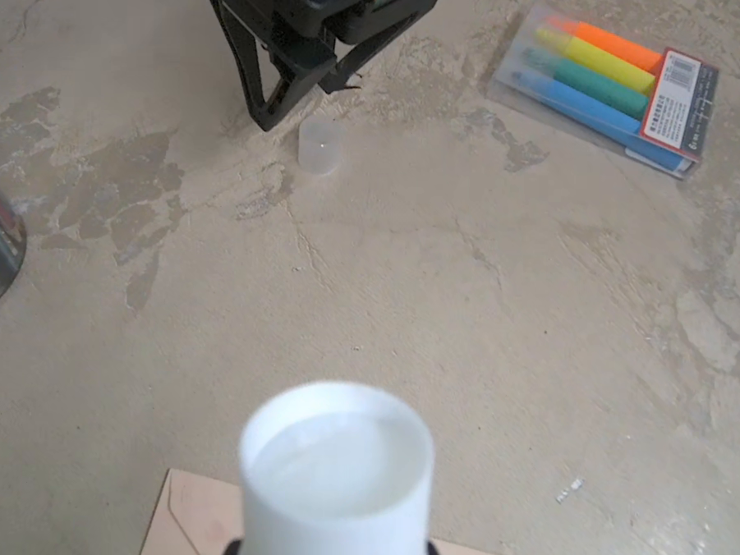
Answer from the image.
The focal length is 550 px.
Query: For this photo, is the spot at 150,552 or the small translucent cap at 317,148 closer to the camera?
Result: The spot at 150,552
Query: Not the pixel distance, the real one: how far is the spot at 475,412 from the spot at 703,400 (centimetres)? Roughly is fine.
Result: 12 cm
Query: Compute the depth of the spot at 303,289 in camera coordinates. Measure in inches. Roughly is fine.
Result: 12 in
